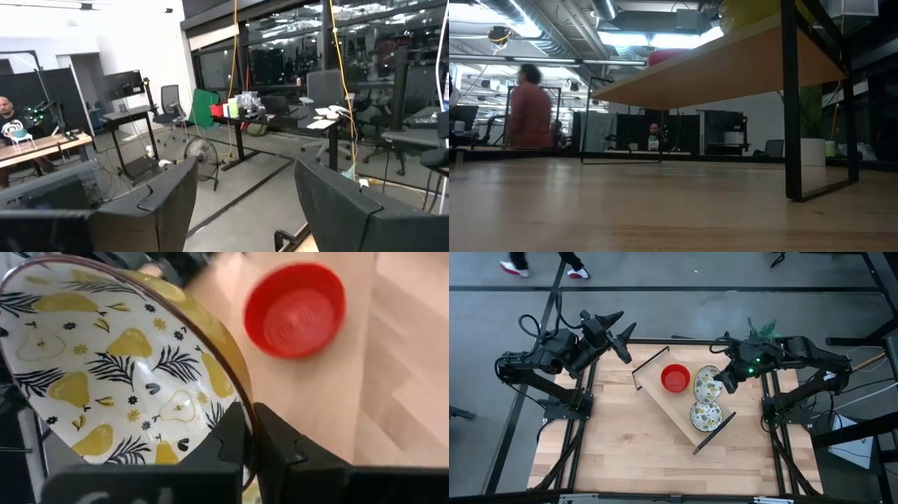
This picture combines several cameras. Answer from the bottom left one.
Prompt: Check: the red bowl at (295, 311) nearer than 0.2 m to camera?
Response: No.

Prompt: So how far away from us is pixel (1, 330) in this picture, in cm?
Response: 12.6 cm.

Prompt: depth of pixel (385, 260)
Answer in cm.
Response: 44.9 cm.

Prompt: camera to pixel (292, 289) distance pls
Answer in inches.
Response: 13.2 in.

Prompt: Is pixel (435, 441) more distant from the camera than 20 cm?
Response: Yes.

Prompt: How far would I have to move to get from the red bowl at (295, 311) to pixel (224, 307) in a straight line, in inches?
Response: 11.9 in.

